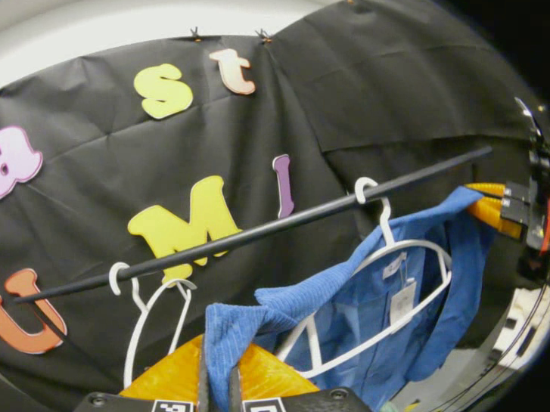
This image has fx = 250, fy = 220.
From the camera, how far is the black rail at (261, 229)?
Close to 260 mm.

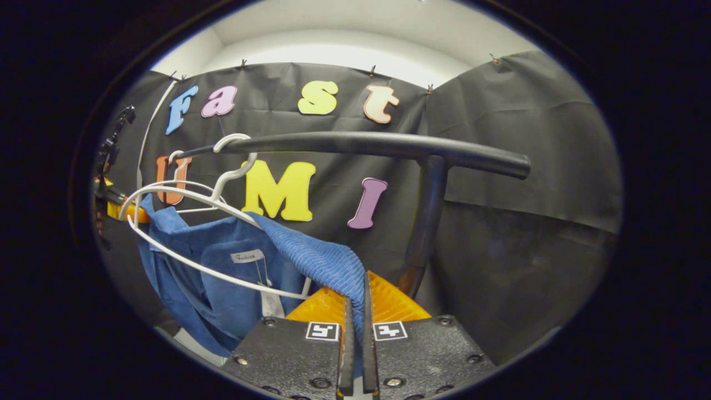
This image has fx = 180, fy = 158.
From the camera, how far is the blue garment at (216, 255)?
Close to 165 mm.

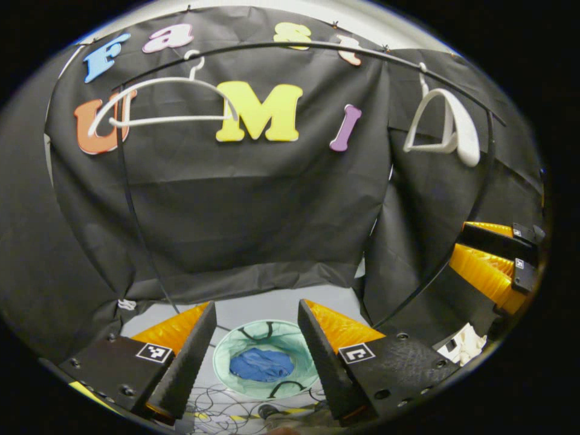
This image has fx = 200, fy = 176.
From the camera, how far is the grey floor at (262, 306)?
Close to 1034 mm.

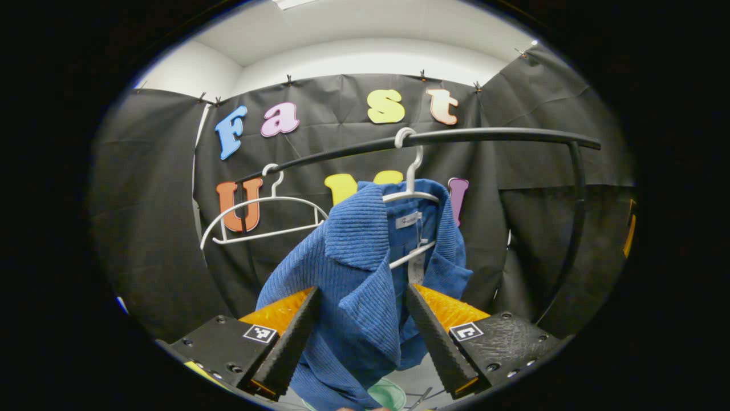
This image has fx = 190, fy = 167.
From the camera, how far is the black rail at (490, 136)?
Close to 126 mm.

